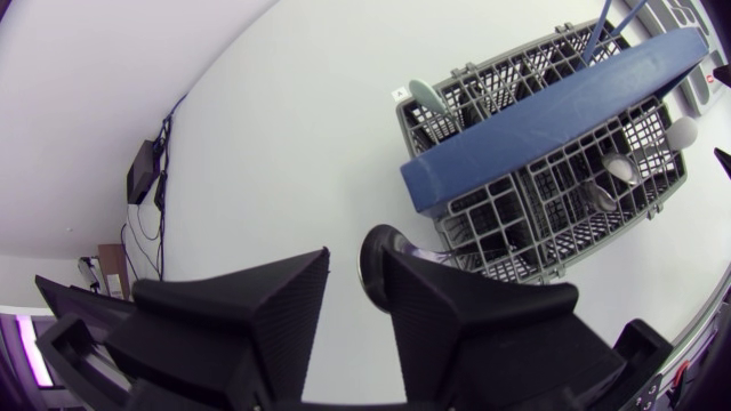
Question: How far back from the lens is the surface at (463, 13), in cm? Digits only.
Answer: 27.1

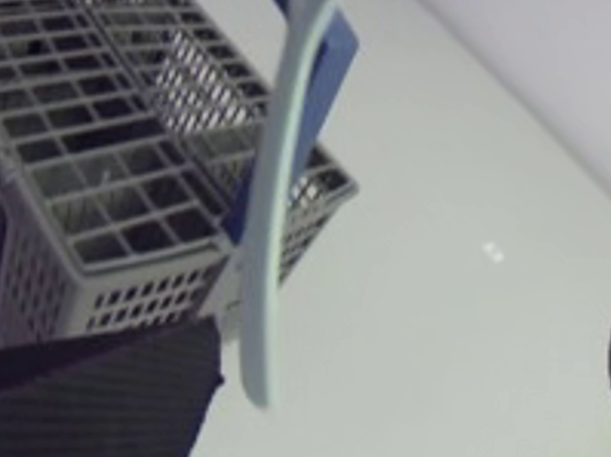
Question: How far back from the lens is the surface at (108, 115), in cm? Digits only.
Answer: 28.3

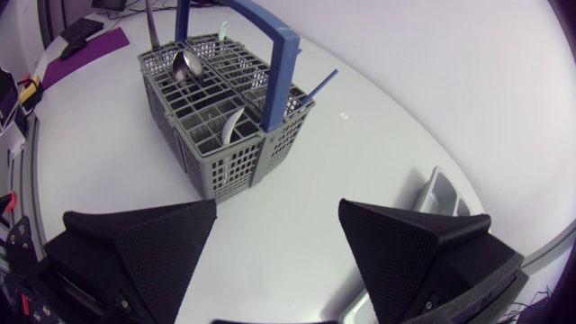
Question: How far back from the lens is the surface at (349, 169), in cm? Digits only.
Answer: 34.5

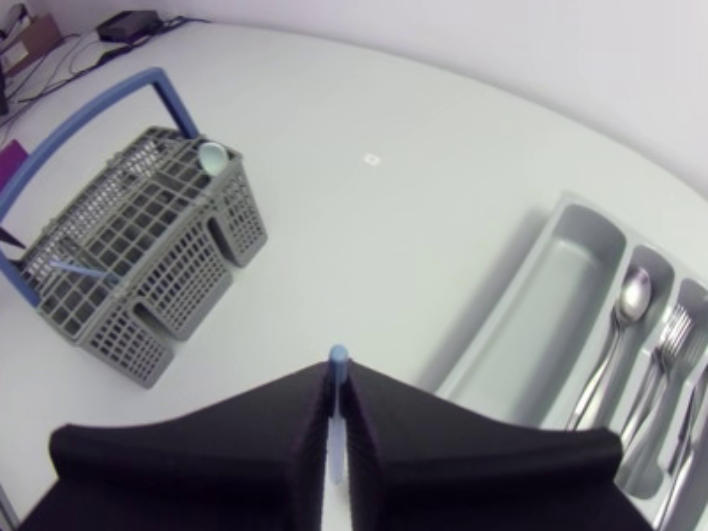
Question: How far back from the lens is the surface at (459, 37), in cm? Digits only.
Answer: 56.2

